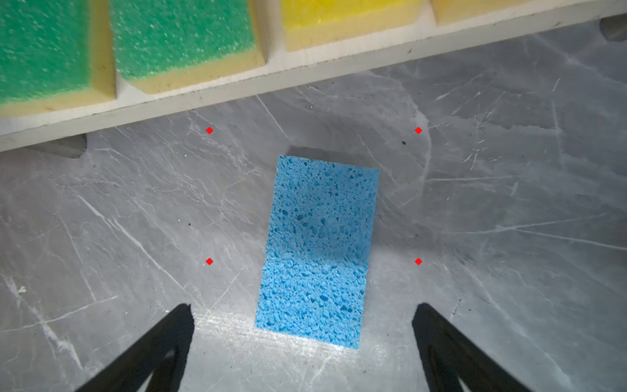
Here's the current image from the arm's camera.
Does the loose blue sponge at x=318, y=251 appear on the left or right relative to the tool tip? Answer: right
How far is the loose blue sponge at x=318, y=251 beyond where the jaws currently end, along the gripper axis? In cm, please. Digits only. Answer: 6.1
